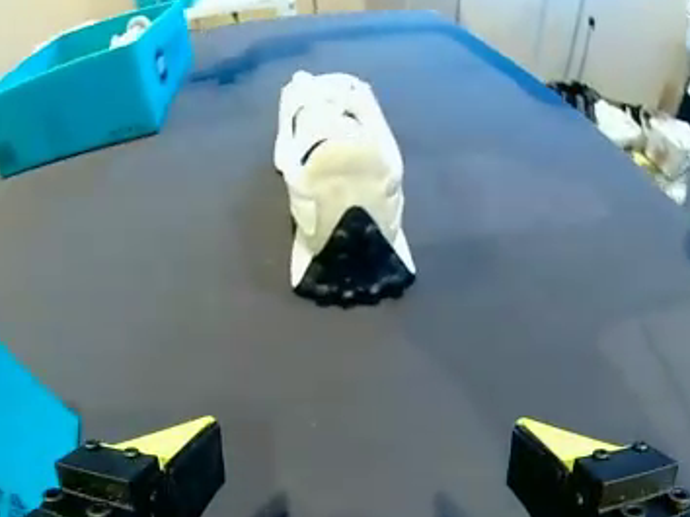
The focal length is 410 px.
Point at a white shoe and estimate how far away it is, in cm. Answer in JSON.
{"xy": [338, 153], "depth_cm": 23.4}
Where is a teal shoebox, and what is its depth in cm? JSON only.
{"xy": [82, 94], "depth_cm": 41.5}
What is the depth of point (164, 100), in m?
0.530
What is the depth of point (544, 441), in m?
0.089
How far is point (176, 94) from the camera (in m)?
0.593
